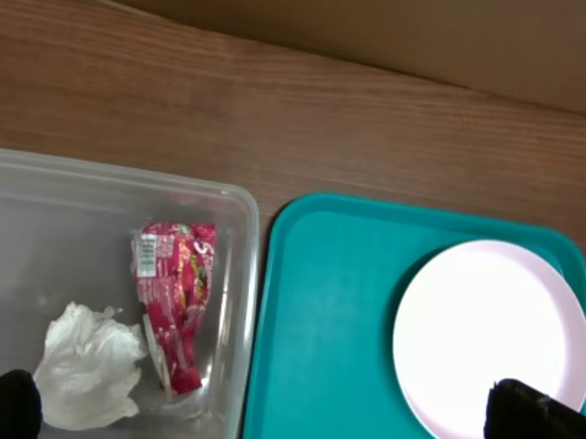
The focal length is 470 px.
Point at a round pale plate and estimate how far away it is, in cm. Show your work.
Position in the image: (489, 319)
Endpoints: (402, 391), (574, 294)
Span in pixels = √((574 - 402)² + (391 - 294)²) = 197 px
Real span ≈ 18.5 cm
Distance from the camera = focal length · real span / span in pixels = 470 · 18.5 / 197 = 44.1 cm
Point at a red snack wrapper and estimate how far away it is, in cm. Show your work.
Position in the image: (171, 245)
Endpoints: (174, 223), (174, 393)
Span in pixels = 393 - 223 = 170 px
Real span ≈ 12.9 cm
Distance from the camera = focal length · real span / span in pixels = 470 · 12.9 / 170 = 35.7 cm
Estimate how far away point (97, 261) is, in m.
0.392
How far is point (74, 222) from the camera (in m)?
0.393
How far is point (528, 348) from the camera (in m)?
0.431
